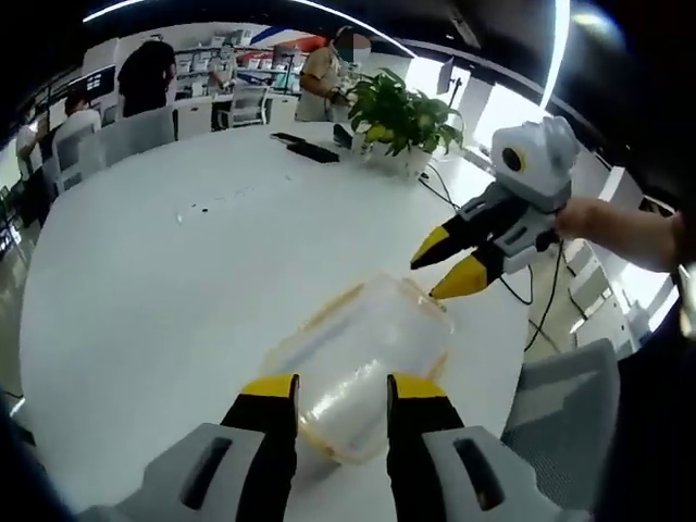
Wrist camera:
pixel (177, 218) depth value:
32.7 cm
nearer to lens (pixel (377, 296) / pixel (303, 408)):
pixel (303, 408)
distance camera to pixel (363, 445):
17.5 cm
viewer distance to pixel (431, 86):
371.2 cm
pixel (265, 235) / pixel (415, 280) distance:
24.8 cm
camera range to pixel (265, 235):
34.7 cm
pixel (415, 280) camera depth:
35.6 cm
pixel (303, 408) → pixel (363, 445) length:
7.0 cm
